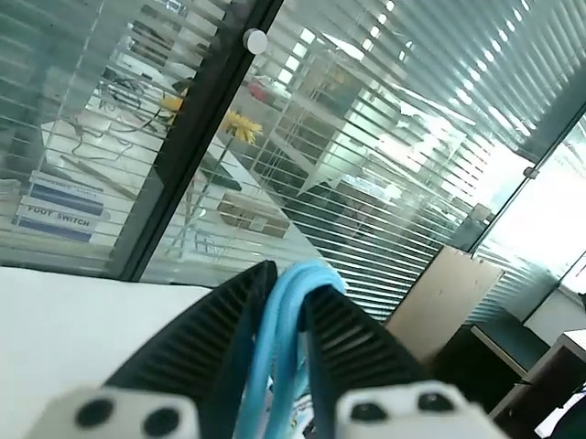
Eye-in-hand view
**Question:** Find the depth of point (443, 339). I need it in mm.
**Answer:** 1619

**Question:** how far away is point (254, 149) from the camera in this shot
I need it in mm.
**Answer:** 786

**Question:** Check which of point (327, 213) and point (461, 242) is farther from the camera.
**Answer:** point (461, 242)

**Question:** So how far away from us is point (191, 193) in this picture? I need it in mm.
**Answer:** 761

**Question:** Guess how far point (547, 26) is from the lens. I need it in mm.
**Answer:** 1003

